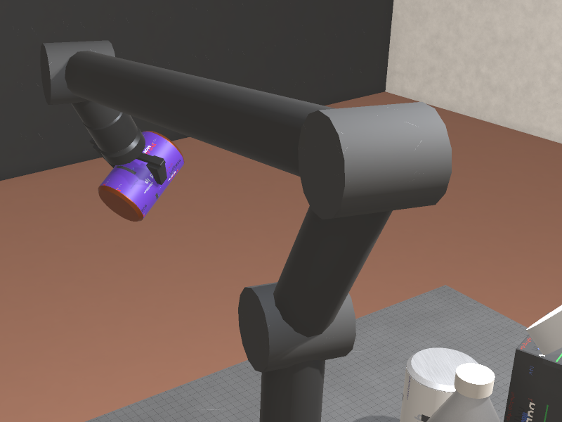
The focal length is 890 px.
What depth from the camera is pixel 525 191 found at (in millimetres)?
4011

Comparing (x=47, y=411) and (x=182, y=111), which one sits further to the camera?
(x=47, y=411)

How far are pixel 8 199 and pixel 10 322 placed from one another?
102.1 centimetres

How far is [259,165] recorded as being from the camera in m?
4.173

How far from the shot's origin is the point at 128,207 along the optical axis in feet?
3.935

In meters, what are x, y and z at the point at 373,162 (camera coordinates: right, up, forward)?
(0.058, 0.030, 0.564)

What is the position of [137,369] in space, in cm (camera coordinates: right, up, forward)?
(-41.3, -45.6, 256.2)

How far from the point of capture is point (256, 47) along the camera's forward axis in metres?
4.635

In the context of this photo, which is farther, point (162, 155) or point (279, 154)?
point (162, 155)

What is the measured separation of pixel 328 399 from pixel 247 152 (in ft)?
1.263

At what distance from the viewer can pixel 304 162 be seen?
613 millimetres

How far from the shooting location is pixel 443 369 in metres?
0.849

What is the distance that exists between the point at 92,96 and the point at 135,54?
10.634 feet

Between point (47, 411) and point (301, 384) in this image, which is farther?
point (47, 411)

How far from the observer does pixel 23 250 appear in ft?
10.625

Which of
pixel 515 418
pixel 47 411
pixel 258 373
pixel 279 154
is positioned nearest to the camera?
pixel 279 154

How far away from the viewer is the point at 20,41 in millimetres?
3715

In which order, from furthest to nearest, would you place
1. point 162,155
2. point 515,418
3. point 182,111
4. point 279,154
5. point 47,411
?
point 47,411, point 162,155, point 182,111, point 515,418, point 279,154

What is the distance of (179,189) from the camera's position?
3853 mm

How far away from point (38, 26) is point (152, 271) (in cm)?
130.0

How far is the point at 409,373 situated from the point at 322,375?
4.49 inches

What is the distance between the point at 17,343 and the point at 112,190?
1.634 metres

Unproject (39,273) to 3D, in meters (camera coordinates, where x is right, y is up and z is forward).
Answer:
(-0.834, -0.217, 3.078)
